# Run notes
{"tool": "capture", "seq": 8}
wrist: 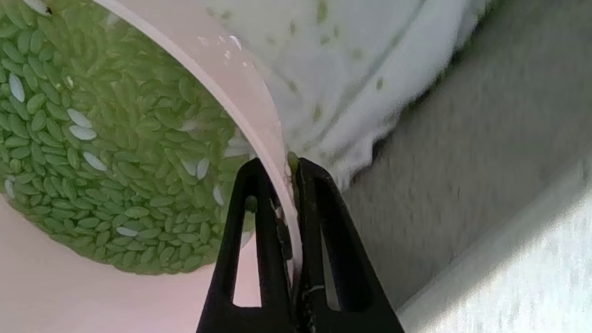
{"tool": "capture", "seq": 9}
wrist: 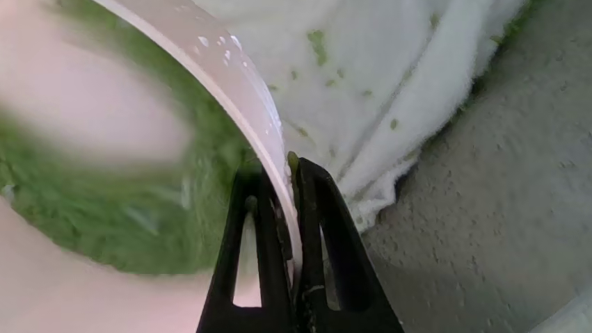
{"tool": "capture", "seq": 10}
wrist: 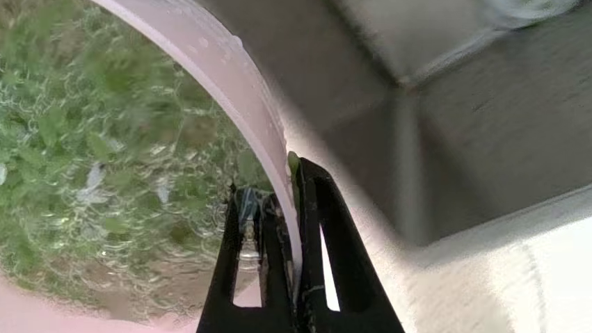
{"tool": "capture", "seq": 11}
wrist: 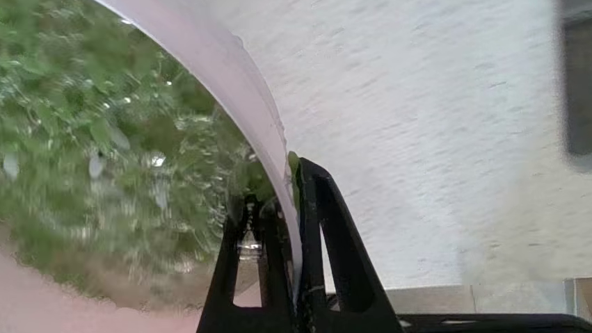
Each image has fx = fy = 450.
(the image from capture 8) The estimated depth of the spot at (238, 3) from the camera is 36.6 cm.
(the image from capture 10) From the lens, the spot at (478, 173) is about 31.6 cm away.
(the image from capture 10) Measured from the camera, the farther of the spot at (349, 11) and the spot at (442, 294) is the spot at (349, 11).
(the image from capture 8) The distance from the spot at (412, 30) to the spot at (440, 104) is 6.2 cm.
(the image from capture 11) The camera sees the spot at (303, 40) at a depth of 29.3 cm.
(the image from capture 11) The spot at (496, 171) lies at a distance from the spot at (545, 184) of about 3.2 cm.
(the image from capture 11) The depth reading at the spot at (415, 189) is 33.8 cm.
